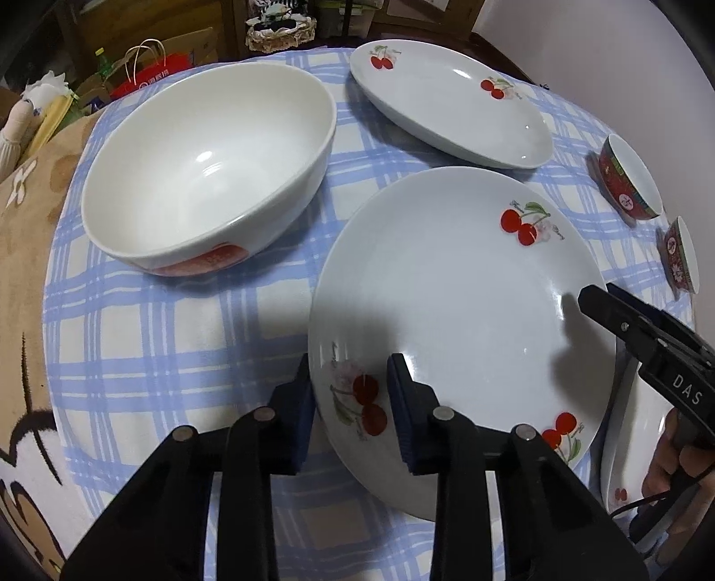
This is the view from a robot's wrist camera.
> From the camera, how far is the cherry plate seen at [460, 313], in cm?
I'd say 13.9 cm.
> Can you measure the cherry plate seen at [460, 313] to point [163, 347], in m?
It's about 0.157 m.
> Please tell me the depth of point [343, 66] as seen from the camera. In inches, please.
That's 7.3 in.
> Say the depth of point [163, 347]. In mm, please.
The camera is 115 mm from point [163, 347].
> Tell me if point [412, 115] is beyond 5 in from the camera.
yep
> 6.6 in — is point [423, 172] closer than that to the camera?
yep
